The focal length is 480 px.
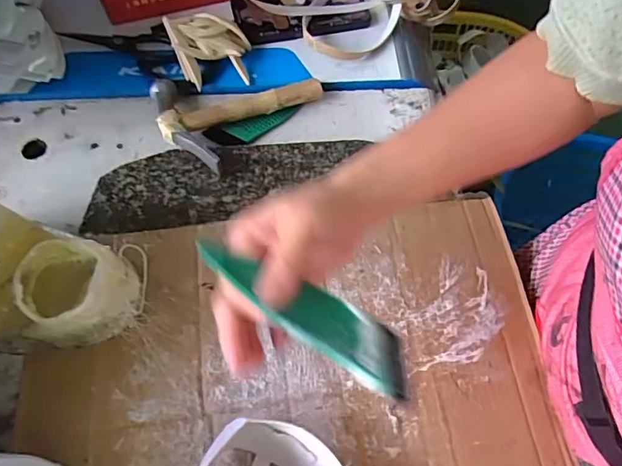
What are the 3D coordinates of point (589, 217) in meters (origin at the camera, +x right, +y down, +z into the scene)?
(0.252, -0.014, 0.423)

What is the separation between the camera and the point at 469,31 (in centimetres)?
129.6

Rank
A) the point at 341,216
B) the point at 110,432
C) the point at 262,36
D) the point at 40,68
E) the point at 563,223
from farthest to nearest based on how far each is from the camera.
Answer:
the point at 262,36 → the point at 40,68 → the point at 563,223 → the point at 110,432 → the point at 341,216

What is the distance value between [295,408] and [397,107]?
35.8cm

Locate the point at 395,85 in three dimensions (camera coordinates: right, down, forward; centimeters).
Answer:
(10.2, -17.7, 57.4)

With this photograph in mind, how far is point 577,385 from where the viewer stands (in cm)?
35.7

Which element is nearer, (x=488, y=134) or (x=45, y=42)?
(x=488, y=134)

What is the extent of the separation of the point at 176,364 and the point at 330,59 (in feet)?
1.251

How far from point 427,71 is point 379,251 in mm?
1007

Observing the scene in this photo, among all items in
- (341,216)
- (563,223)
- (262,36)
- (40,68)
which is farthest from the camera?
(262,36)

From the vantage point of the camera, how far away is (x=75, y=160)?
0.528 metres

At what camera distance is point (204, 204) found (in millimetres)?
483

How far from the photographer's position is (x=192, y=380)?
15.78 inches

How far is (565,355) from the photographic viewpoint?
370 millimetres

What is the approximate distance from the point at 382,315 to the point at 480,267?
0.354 ft

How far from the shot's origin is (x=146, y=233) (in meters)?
0.459

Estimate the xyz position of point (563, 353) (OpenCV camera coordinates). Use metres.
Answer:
(0.201, 0.095, 0.372)

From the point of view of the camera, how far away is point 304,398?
0.399 meters

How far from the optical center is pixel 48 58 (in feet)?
1.767

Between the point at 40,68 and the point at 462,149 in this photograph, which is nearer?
the point at 462,149

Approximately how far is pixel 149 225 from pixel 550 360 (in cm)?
37.8

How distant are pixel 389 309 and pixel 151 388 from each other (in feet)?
0.687

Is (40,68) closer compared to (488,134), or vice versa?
(488,134)
